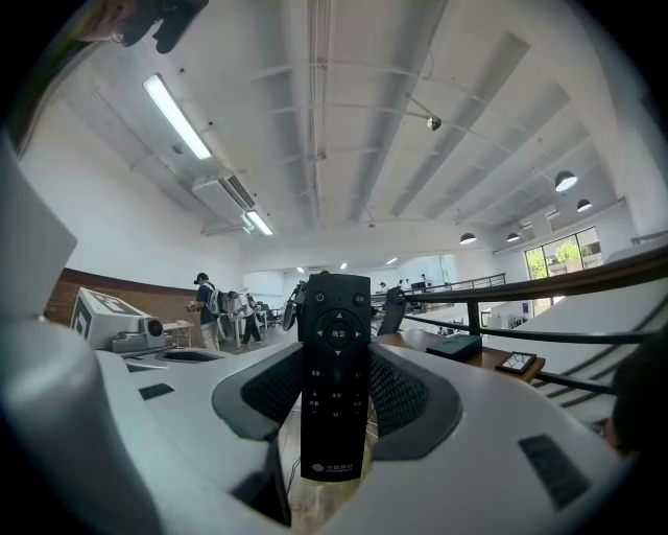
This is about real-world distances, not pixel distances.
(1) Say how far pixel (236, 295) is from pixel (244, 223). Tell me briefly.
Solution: roughly 209cm
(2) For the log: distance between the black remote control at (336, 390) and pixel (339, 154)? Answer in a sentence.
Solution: I'd say 326cm.
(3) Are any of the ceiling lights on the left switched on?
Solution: Yes, they are lit.
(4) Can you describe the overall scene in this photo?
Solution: A wide, fisheye view shows a bright indoor space with a white ceiling, strip lights and hanging lamps. In front, a gripper with dark pads is around a black handheld item with buttons. People stand in the background on the left, and a dark railing runs along the right.
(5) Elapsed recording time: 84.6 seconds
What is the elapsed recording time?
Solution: The elapsed recording time is 84.6 seconds.
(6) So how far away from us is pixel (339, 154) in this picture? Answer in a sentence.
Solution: I'd estimate 254cm.
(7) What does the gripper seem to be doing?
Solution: Holding up a remote control
